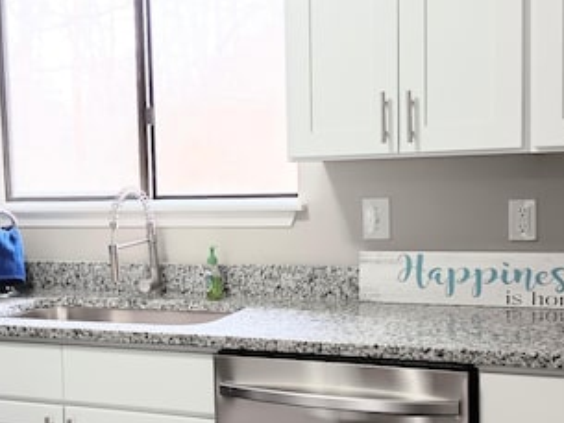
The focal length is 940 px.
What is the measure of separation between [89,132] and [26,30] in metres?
0.44

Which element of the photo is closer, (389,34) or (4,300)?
(389,34)

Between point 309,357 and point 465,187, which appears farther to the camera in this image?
point 465,187

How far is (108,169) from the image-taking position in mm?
3161

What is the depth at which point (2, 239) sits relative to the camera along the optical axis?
2.95 meters

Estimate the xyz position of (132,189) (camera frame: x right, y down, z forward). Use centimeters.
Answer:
(-47, -7, 293)

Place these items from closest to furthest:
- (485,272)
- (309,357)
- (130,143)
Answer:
(309,357), (485,272), (130,143)

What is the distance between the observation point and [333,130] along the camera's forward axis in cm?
243

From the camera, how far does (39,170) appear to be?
3.28m

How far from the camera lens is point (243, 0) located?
2.96m

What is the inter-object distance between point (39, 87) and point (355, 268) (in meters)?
1.32

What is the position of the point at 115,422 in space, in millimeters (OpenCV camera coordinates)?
(-426, 541, 2351)

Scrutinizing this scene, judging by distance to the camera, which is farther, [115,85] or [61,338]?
[115,85]

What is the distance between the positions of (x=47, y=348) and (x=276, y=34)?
1194 mm

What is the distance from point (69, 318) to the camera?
2.92m

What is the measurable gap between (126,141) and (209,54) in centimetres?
41

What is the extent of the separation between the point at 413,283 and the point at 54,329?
39.6 inches

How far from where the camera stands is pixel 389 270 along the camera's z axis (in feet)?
8.82

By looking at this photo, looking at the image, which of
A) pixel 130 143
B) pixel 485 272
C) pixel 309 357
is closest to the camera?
pixel 309 357

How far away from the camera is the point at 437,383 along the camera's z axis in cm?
204

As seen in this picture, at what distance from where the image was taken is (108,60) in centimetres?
314

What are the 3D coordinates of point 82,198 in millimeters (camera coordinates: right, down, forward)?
(-686, -45, 3178)

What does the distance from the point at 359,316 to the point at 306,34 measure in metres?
0.74
